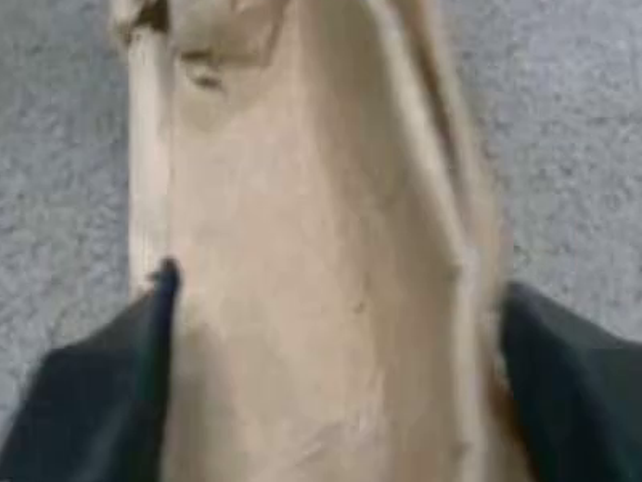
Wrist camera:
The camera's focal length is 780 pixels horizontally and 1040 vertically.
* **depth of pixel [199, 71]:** 170mm
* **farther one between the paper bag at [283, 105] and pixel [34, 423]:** The paper bag at [283, 105]
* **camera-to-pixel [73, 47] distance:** 212mm
